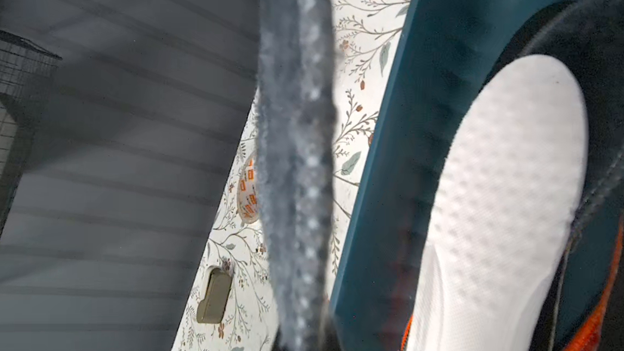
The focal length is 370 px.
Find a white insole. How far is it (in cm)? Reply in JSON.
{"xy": [514, 167], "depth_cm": 18.5}
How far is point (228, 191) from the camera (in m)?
0.566
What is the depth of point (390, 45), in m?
0.356
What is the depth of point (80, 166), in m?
0.545
